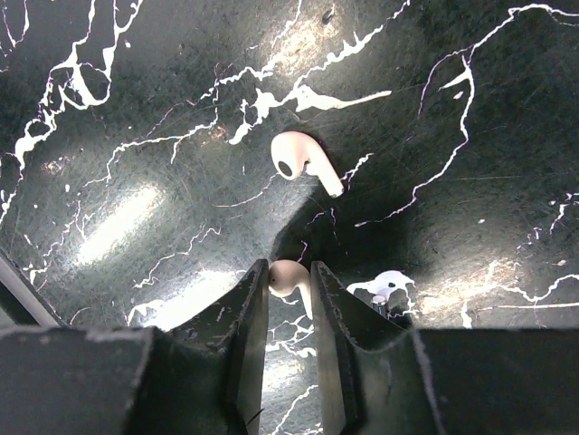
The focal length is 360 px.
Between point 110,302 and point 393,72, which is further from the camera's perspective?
point 110,302

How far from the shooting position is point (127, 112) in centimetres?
15.6

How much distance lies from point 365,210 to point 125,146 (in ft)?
0.37

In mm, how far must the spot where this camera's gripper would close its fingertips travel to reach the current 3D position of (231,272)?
34

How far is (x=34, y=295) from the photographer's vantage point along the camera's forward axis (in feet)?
0.74

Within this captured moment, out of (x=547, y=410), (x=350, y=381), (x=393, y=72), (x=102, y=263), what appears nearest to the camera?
(x=547, y=410)

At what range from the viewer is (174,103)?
147 millimetres

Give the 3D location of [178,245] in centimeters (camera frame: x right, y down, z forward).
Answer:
(-5.6, 1.2, 17.2)

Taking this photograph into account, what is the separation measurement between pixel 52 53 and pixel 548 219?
211mm

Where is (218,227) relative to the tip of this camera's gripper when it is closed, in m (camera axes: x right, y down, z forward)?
(-0.032, -0.016, 0.012)

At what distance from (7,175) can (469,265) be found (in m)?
0.24

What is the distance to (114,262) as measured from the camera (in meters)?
0.19

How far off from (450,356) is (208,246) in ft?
0.48

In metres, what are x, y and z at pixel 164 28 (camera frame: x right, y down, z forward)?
(-0.050, -0.075, 0.137)

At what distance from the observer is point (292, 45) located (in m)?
0.12

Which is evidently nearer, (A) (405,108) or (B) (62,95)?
(A) (405,108)

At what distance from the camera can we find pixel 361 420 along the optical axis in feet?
0.21

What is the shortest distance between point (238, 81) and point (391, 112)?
59mm

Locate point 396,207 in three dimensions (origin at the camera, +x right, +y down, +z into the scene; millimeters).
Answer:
(39, -5, 133)

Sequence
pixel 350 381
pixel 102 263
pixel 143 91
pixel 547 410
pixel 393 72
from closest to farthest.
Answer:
pixel 547 410
pixel 350 381
pixel 393 72
pixel 143 91
pixel 102 263

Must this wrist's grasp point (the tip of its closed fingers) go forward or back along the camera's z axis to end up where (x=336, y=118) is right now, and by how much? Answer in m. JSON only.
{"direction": "back", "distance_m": 0.021}

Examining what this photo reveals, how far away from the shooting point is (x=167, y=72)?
14.3cm

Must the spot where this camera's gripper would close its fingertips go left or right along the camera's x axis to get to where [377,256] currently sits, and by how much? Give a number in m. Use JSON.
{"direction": "right", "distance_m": 0.036}

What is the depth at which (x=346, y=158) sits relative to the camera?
0.434 ft

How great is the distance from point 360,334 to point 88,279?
0.19 m

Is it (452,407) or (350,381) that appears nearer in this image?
(452,407)

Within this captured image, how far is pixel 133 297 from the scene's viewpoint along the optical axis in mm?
195
